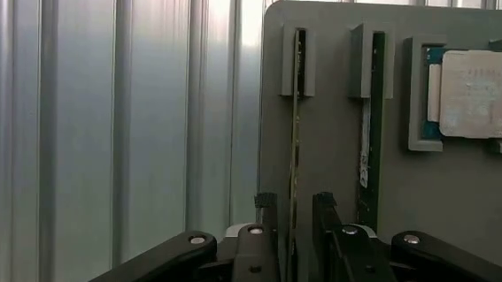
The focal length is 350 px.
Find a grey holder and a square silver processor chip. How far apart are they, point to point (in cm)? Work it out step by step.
Grey holder: pixel (329, 147), depth: about 18.2 cm
Square silver processor chip: pixel (479, 95), depth: about 17.1 cm
Difference across the image: about 7.7 cm
Depth difference = 18.2 - 17.1 = 1.1 cm
Total distance = sqrt(difference across the image^2 + depth difference^2) = sqrt(7.7^2 + 1.1^2) = 7.8 cm
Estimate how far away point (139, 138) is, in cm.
18.8
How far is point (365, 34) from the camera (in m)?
0.162
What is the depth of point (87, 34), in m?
0.186
